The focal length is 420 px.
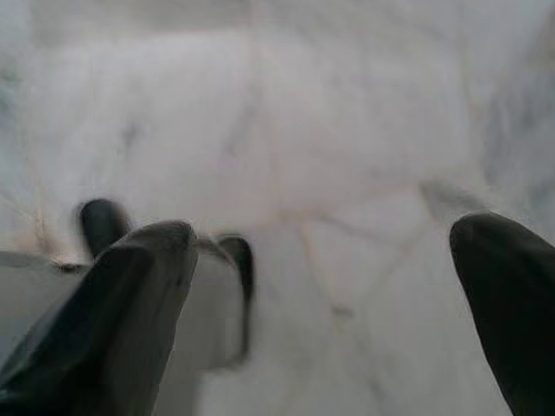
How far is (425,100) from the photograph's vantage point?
2.042 feet

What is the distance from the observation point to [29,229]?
636 millimetres

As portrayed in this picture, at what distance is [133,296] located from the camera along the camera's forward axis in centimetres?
6.7

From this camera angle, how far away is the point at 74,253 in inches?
25.08

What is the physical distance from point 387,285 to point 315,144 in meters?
0.242

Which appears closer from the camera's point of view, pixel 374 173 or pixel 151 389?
pixel 151 389

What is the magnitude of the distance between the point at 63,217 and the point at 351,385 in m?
0.506

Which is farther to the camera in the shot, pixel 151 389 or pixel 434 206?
pixel 434 206

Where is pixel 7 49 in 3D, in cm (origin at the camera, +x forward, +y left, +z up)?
(62.8, 40.4, 23.9)

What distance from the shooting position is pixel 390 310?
63.3 centimetres

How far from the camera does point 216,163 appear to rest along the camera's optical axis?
62.8 cm

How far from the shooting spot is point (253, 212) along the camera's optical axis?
2.075ft

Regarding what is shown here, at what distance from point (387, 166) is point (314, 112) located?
0.138 m

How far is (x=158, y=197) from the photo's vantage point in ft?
2.069

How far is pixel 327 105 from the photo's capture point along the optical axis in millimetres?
624

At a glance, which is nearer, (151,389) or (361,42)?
(151,389)

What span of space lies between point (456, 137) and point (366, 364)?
0.374 metres

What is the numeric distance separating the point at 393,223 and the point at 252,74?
12.21 inches

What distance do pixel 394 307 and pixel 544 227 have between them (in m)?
0.262

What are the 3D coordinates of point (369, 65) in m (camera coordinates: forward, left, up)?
(0.621, -0.140, 0.217)

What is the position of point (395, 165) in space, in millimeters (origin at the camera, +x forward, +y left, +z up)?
(627, -179, 65)
